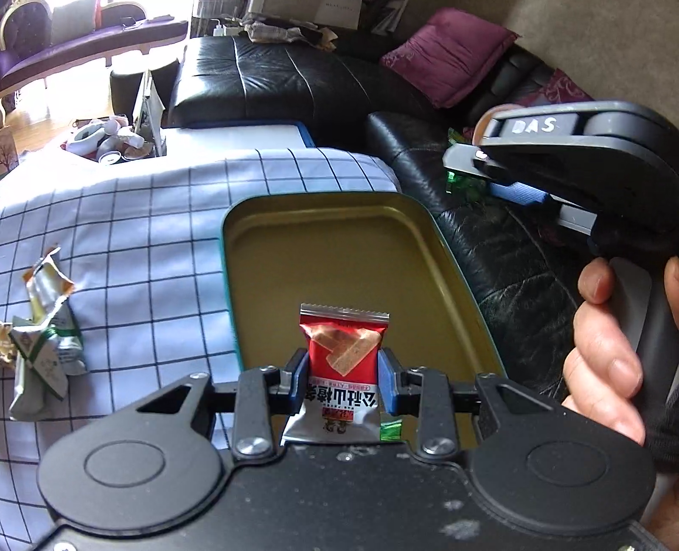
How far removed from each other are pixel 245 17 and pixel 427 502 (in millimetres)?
2061

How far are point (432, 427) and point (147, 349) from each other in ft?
0.701

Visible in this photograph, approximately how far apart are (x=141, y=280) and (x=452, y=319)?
27.9 centimetres

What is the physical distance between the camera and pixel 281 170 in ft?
1.076

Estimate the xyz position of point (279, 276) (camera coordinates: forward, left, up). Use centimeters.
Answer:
(26.2, 5.9, 0.2)

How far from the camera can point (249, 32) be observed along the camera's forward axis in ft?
4.068

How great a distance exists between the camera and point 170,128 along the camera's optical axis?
0.819m

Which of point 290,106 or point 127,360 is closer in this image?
point 127,360

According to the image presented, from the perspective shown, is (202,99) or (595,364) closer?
(595,364)

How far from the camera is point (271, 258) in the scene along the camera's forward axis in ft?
0.879

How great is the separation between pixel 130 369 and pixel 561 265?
1.035 metres

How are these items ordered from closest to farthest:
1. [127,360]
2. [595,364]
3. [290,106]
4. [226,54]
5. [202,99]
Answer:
[595,364]
[127,360]
[202,99]
[290,106]
[226,54]

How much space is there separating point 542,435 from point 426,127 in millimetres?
1217

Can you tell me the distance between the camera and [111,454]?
0.046 m

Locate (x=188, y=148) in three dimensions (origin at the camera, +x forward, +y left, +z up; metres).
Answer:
(0.772, 0.462, 0.372)

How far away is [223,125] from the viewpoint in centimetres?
88.0

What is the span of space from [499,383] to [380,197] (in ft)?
0.842

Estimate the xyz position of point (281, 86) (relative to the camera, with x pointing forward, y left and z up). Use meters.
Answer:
(0.964, 0.240, 0.684)

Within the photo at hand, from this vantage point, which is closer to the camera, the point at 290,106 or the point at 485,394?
the point at 485,394

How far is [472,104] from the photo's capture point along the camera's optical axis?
51.00 inches

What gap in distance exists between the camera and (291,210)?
0.942ft

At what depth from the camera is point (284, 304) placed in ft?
0.820

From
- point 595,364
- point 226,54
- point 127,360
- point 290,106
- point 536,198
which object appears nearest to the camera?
point 595,364
